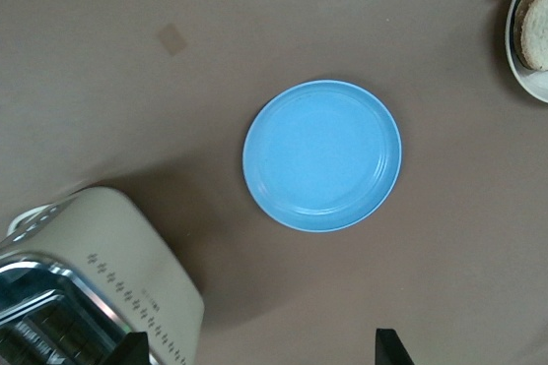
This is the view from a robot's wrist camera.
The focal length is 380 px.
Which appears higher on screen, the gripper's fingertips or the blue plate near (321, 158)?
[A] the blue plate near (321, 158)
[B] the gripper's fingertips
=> A
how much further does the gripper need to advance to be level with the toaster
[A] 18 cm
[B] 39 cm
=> A
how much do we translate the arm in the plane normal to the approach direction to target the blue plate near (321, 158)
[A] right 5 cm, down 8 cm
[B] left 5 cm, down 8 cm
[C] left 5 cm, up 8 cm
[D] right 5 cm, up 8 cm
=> D
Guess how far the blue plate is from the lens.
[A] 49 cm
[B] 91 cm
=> A
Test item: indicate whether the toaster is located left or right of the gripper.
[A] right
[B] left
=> B
